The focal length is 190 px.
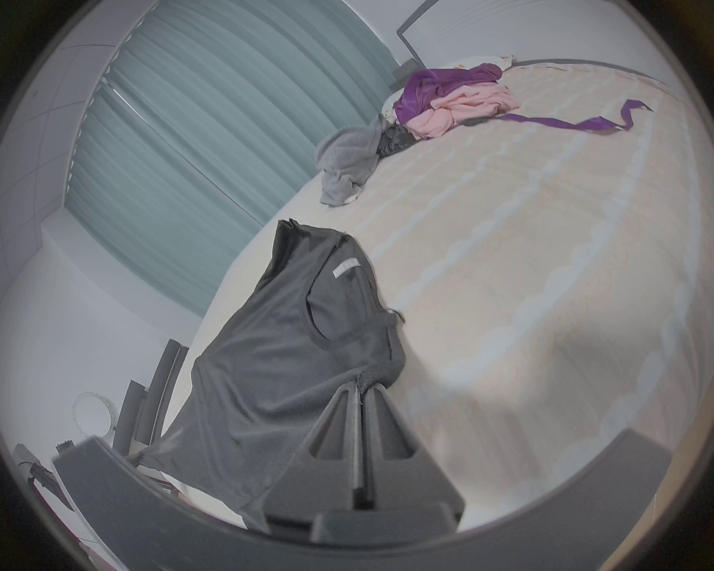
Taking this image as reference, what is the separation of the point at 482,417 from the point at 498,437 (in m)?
0.014

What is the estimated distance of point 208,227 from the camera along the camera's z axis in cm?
148.6

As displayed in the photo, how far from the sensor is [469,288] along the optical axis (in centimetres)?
12.7

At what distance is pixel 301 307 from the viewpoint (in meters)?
0.232

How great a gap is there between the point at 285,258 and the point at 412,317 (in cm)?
31.0

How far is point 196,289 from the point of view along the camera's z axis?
1.875 meters

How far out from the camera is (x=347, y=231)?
0.300 meters

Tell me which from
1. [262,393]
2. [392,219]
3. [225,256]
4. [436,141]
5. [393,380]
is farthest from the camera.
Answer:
[225,256]

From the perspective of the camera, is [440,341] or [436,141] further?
[436,141]

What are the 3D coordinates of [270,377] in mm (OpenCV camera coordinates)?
(-102, 108, 202)

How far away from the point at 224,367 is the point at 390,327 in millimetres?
327

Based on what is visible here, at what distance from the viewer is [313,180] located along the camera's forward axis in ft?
3.297

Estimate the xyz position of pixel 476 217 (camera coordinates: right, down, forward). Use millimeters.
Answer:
(111, -62, 154)

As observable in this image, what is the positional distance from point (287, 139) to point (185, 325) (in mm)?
2357

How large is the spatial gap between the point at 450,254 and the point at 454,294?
41 millimetres

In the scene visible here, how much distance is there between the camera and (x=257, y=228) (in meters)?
1.601

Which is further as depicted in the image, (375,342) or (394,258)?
(394,258)

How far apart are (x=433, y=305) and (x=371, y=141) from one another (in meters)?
0.449

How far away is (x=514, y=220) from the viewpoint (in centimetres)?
12.6

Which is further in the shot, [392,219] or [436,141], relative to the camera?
[436,141]

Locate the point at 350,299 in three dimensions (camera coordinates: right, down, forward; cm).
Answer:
(-0.6, 1.3, 18.9)

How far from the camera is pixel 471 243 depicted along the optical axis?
14.4 cm

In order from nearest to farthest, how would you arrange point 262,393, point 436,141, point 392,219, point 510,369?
point 510,369, point 262,393, point 392,219, point 436,141
